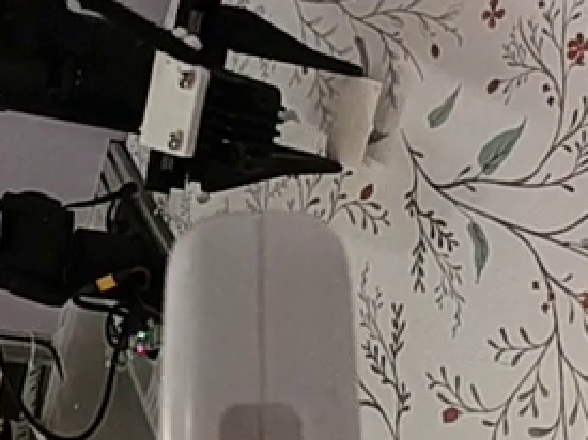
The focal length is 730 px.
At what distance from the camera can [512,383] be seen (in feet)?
0.943

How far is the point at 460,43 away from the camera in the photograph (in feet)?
1.123

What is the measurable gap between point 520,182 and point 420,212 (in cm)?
6.6

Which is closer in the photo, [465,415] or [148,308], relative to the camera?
[465,415]

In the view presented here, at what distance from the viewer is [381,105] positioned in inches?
15.58

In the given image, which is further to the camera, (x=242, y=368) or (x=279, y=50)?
(x=279, y=50)

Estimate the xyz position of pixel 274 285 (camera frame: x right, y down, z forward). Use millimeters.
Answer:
(-2, 6, 62)

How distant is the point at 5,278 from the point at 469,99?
414mm

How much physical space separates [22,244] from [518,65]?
429 mm

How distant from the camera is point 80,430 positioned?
790 millimetres

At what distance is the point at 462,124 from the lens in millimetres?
336

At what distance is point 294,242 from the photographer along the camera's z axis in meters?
0.064

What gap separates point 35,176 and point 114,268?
261 mm

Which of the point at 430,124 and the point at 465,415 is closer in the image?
the point at 465,415

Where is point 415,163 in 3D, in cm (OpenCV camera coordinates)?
(6.1, -2.8, 36.1)

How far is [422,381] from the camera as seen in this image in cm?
33.5

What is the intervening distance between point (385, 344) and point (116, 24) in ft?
0.661

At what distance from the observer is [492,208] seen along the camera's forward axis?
1.023 feet

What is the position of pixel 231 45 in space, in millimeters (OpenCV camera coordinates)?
(-29, -83, 342)

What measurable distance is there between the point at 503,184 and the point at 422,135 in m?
0.064

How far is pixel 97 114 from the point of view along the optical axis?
34.8 cm

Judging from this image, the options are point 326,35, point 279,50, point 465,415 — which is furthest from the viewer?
point 326,35

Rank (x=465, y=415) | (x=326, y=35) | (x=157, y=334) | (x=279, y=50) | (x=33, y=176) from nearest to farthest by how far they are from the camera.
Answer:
(x=465, y=415), (x=279, y=50), (x=326, y=35), (x=157, y=334), (x=33, y=176)
